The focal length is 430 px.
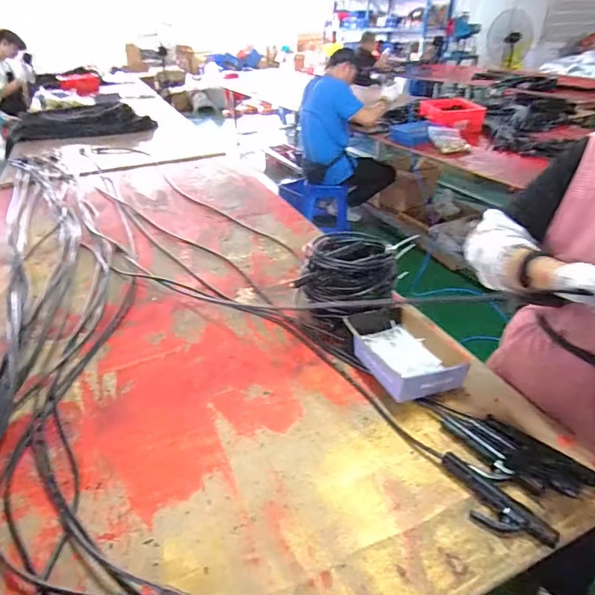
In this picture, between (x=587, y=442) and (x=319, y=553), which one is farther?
(x=587, y=442)

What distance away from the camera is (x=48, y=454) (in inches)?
32.26

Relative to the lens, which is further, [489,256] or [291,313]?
[291,313]

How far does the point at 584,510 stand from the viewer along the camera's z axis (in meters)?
0.704

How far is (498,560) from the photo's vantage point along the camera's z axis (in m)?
0.656

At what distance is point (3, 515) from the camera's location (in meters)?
0.722

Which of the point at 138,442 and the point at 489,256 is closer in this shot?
the point at 489,256

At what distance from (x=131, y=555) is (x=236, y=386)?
0.372 metres

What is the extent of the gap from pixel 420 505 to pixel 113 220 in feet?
5.138

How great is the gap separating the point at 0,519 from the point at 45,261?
95.8cm

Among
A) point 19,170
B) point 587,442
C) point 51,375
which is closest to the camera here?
point 587,442

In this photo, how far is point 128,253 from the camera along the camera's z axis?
1.501 meters

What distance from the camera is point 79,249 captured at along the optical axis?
1525 millimetres

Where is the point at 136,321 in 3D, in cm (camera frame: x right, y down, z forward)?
(-44.6, 6.7, 119.7)

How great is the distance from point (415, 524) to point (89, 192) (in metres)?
1.979

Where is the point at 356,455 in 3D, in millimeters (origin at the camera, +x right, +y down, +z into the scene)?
(108, 289, 788)

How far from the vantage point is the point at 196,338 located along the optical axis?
1.111 m

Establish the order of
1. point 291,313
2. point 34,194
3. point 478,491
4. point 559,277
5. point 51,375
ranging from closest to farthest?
point 559,277, point 478,491, point 51,375, point 291,313, point 34,194

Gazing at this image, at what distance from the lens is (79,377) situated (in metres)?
1.000

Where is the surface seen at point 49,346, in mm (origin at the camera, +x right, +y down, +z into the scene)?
(-626, 124, 1092)

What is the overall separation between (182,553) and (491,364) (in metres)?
0.747

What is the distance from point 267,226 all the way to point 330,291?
704mm

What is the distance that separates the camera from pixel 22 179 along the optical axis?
7.118 ft
